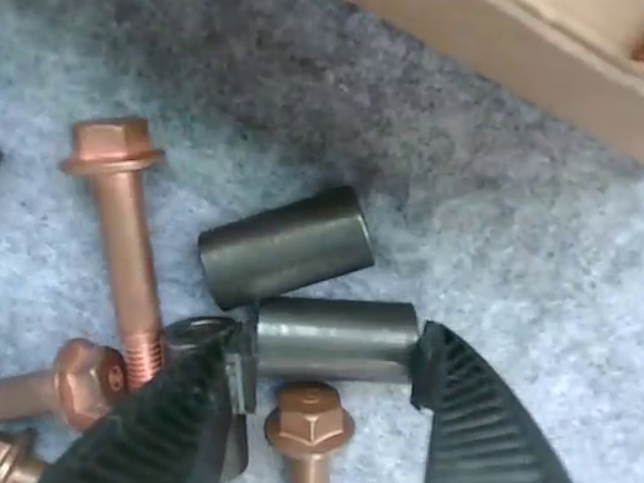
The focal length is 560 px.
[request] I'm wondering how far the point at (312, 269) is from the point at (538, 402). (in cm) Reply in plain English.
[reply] In the real scene, the point at (538, 402) and the point at (312, 269) are separated by 6.7cm, point to point.
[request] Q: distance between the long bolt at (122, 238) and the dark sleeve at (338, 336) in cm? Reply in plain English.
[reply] The 3D distance between the long bolt at (122, 238) and the dark sleeve at (338, 336) comes to 5.0cm.
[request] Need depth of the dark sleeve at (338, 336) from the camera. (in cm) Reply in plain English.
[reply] Along the camera's viewing axis, the dark sleeve at (338, 336) is 11.5cm out.
